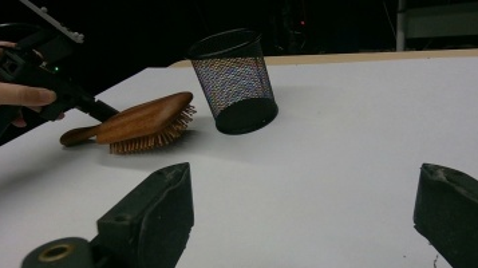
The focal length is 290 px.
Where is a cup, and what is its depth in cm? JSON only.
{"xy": [234, 81], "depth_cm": 30.8}
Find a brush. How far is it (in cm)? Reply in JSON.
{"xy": [145, 121], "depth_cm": 34.1}
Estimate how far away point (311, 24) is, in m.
1.895
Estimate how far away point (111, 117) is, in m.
0.375
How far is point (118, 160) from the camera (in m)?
0.365
